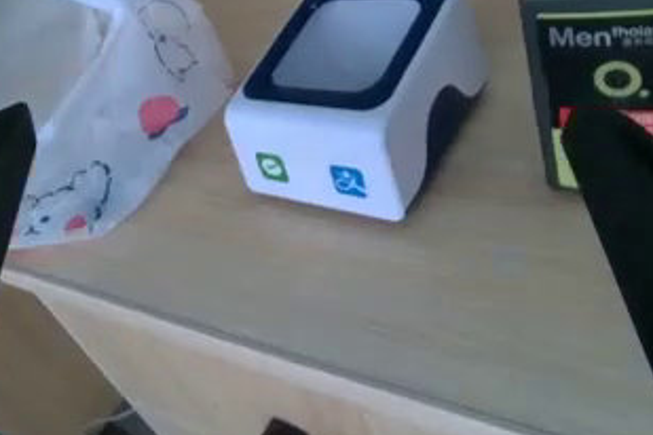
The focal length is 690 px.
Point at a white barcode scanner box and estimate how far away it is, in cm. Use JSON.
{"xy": [351, 102], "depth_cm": 30.8}
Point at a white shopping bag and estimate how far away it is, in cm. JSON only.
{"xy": [47, 17], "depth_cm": 59.7}
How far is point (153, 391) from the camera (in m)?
0.44
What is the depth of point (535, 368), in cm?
24.6
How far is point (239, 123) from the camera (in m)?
0.34
